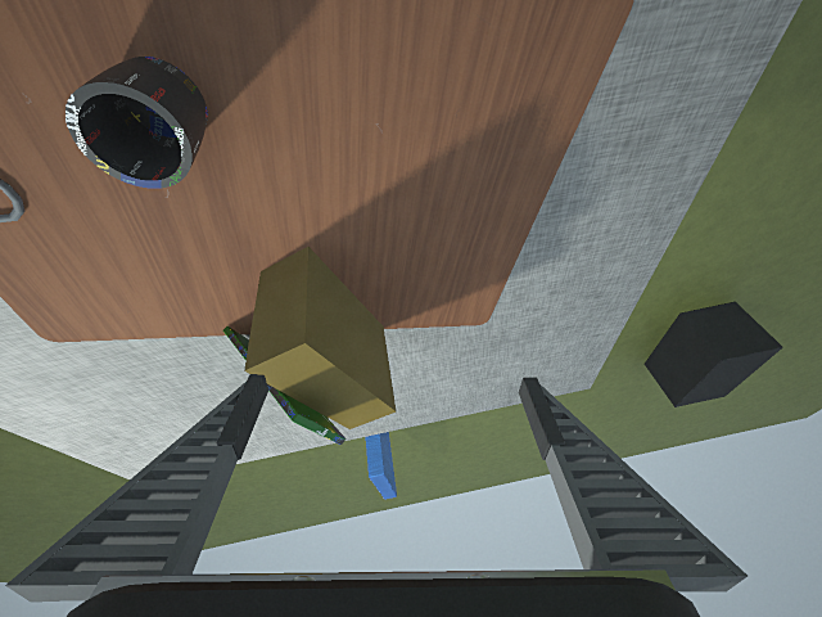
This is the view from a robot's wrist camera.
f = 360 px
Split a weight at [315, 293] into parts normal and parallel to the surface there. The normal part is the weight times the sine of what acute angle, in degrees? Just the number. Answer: 0
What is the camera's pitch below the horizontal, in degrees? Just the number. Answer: 41
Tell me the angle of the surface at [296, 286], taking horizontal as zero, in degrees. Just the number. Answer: 90
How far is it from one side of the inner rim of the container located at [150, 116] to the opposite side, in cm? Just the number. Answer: 4
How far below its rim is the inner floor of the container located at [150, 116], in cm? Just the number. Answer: 4
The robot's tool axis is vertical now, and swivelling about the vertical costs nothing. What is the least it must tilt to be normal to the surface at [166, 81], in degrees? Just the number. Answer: 88
